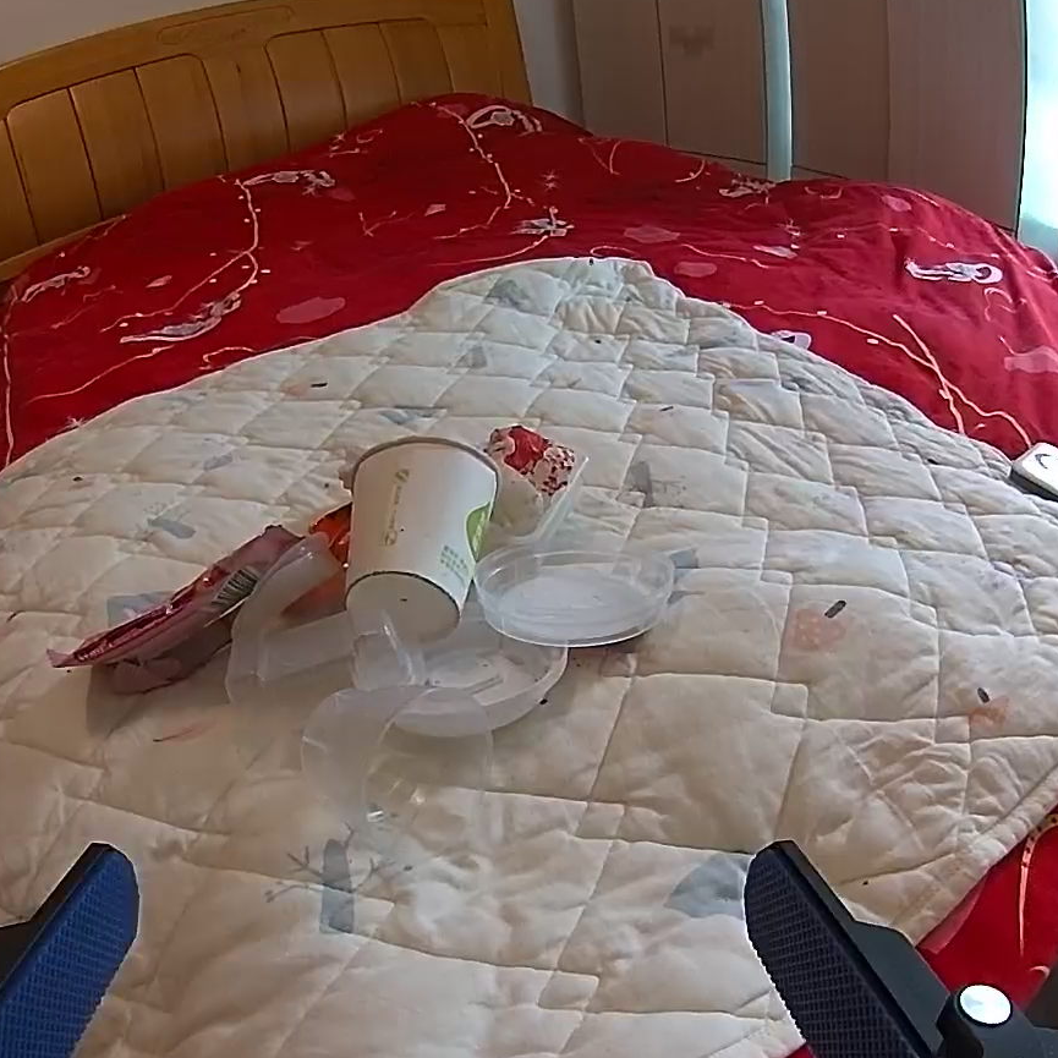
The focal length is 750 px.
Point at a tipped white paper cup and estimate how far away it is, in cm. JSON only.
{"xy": [426, 536], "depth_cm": 32.8}
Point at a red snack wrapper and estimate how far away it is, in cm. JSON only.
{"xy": [181, 615], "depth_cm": 32.4}
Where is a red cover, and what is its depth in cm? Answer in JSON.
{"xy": [560, 175], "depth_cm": 137.9}
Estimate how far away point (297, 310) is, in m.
0.855
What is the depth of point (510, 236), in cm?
106.1
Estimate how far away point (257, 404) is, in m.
0.616
